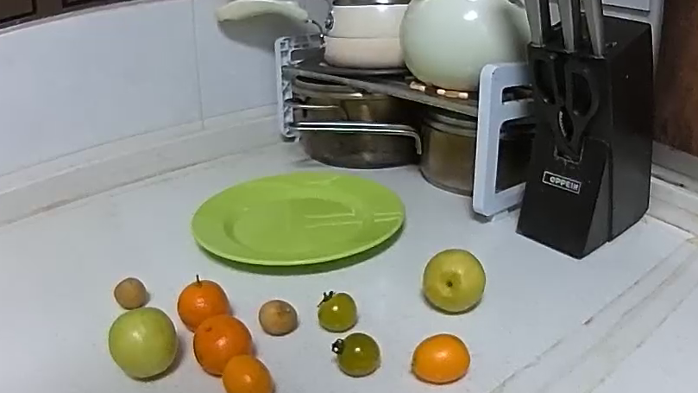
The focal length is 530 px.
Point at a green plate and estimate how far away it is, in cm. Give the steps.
Location: (290, 218)
Edges: (193, 234), (402, 204)
Size in the image = √((402 - 193)² + (234 - 204)²) = 211 px
Real size ≈ 21.9 cm
Distance from the camera = focal length × real size / size in the image = 530 × 21.9 / 211 = 55.0 cm
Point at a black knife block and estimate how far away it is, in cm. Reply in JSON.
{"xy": [592, 148], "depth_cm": 45.5}
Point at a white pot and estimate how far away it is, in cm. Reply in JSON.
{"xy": [462, 23], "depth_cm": 49.4}
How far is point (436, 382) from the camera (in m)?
0.35
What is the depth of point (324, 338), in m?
0.40
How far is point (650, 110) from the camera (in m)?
0.49
